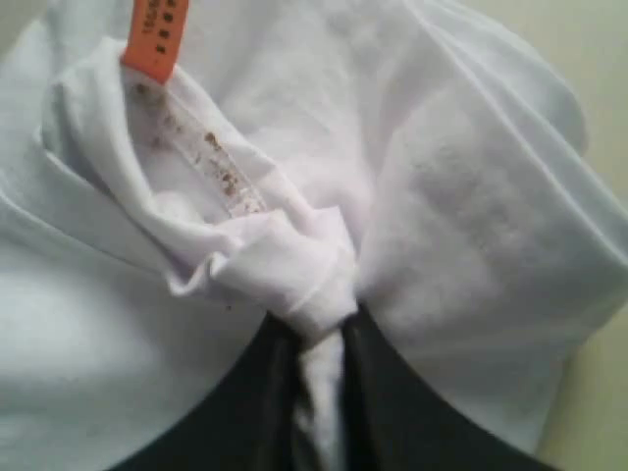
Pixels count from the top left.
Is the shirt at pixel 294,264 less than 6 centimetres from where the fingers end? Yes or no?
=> yes
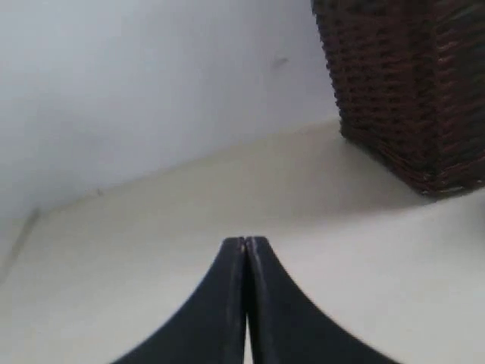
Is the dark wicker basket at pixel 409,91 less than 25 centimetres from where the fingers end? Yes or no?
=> no
